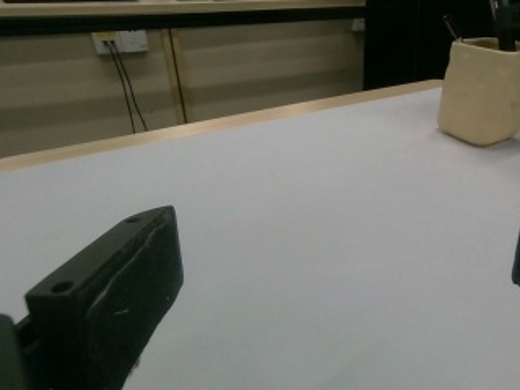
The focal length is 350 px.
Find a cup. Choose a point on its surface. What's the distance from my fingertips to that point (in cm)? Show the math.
Where the fingertips would meet: pixel (342, 218), depth ≈ 11.4 cm
Cup: pixel (489, 80), depth ≈ 37.9 cm
Forward = object depth − fingertip depth = 37.9 − 11.4 = 26.5 cm
Right of the fingertips ≈ 18.2 cm
Down from the fingertips ≈ -13.2 cm
Straight-line distance = √(forward² + right² + down²) = √(26.5² + 18.2² + (-13.2)²) = 34.8 cm
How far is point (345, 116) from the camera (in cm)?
50.4
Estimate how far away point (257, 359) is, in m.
0.19
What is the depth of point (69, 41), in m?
1.16
